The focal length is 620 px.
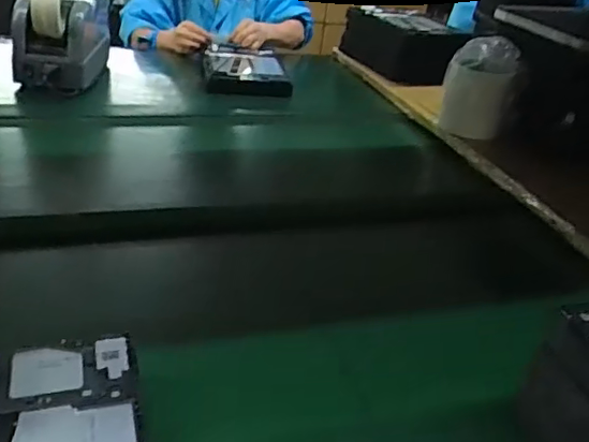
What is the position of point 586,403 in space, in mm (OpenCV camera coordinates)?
(188, 118, 392)

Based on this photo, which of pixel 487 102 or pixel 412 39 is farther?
pixel 412 39

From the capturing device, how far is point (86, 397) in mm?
383

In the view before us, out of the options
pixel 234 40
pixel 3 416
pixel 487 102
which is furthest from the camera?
pixel 234 40

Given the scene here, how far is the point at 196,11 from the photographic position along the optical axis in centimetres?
133.7

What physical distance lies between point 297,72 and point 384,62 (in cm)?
32.1

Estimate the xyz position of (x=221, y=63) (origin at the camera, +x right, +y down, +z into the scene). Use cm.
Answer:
(-12.9, -27.9, 109.8)

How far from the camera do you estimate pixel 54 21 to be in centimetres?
91.4

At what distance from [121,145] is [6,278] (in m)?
0.615

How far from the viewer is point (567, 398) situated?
408 mm

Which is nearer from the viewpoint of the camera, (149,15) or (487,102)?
(487,102)

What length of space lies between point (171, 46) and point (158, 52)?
49 mm

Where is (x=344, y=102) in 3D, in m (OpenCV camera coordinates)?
(0.108, -0.253, 1.312)

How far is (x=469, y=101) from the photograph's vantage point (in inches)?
33.63

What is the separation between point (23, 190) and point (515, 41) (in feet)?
2.692

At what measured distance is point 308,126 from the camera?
1347mm

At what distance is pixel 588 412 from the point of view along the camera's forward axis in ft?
1.277

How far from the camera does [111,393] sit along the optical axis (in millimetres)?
386

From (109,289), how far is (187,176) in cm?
58.5

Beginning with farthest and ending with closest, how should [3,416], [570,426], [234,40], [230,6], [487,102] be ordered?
[230,6], [234,40], [487,102], [570,426], [3,416]

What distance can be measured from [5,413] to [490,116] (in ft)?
2.333

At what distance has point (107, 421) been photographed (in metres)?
0.370

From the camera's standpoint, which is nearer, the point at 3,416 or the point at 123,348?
the point at 3,416
